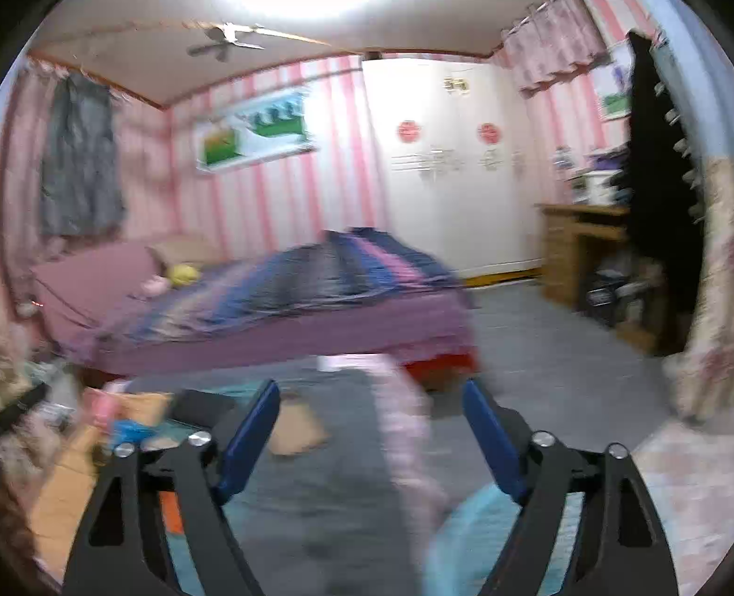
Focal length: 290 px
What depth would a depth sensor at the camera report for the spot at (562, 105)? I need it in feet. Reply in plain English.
As far as I can tell, the spot at (562, 105) is 5.4 feet from the camera.
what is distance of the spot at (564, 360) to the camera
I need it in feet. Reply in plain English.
The spot at (564, 360) is at a depth of 3.9 feet.
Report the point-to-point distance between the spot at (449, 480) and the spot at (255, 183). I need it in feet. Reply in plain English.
A straight line from the spot at (449, 480) to the spot at (255, 183) would be 9.7 feet long.
